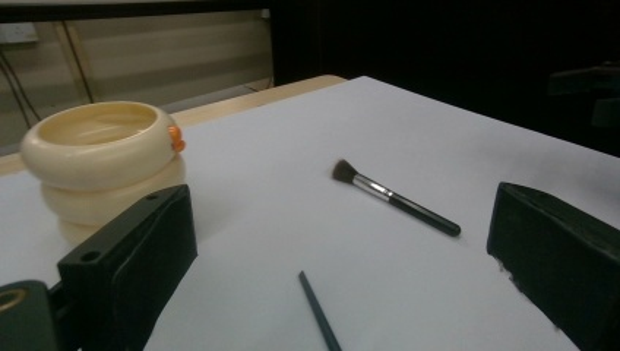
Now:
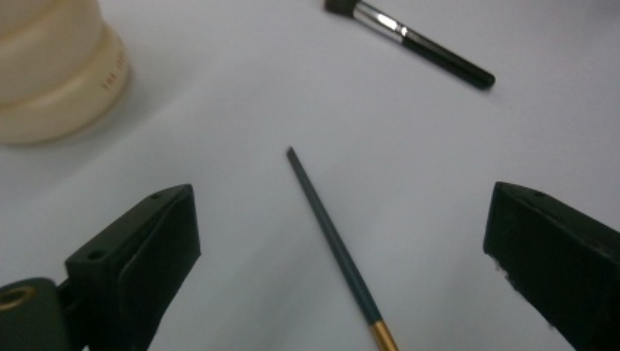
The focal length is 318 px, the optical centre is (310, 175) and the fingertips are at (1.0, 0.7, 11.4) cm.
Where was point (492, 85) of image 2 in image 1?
[459, 233]
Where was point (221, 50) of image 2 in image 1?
[255, 201]
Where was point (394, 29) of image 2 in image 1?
[382, 192]
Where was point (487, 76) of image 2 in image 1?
[455, 227]
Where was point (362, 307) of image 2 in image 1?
out of view
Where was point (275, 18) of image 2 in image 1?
[296, 182]
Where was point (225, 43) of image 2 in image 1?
[259, 197]
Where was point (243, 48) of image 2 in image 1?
[271, 201]
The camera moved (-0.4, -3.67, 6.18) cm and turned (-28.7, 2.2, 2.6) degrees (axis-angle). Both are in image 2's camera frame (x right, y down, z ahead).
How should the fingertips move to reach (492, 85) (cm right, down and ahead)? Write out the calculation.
In image 1: (459, 233)
Lens distortion: small
With the camera's turn undone = (459, 233) rotated by (28.7, -2.2, -2.6) degrees = (449, 63)
Shift in x = 449 - 492 = -43 px
Pixels from centre = 449 - 310 = 139 px
Depth = (focal length * move right - pixels from centre * move ahead) / shift = (318 * (-0.4) - 139 * 6.18) / (-43) = (-127.2 - 859.02) / (-43) = -986.22 / (-43) = 22.9 cm
Right of the camera = (x - centre x) * depth / focal length = (492 - 310) * 22.9 / 318 = 13.1 cm
Down from the camera = (y - centre y) * depth / focal length = (85 - 175) * 22.9 / 318 = -6.5 cm
Offset = (right, down, depth) - fingertips = (13.1, -6.5, 22.9) - (1.0, 0.7, 11.4) = (12.1, -7.2, 11.5) cm
Between the fingers? no
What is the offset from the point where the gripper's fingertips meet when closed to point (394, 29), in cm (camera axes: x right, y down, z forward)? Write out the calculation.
In image 1: (382, 192)
Lens distortion: small
With the camera's turn undone = (382, 192) rotated by (28.7, -2.2, -2.6) degrees = (373, 19)
Shift in x = 373 - 394 = -21 px
Pixels from centre = 373 - 310 = 63 px
Depth = (focal length * move right - pixels from centre * move ahead) / shift = (318 * (-0.4) - 63 * 6.18) / (-21) = (-127.2 - 389.34) / (-21) = -516.54 / (-21) = 24.6 cm
Right of the camera = (x - centre x) * depth / focal length = (394 - 310) * 24.6 / 318 = 6.5 cm
Down from the camera = (y - centre y) * depth / focal length = (29 - 175) * 24.6 / 318 = -11.3 cm
Offset = (right, down, depth) - fingertips = (6.5, -11.3, 24.6) - (1.0, 0.7, 11.4) = (5.5, -12.0, 13.2) cm
Between the fingers? no
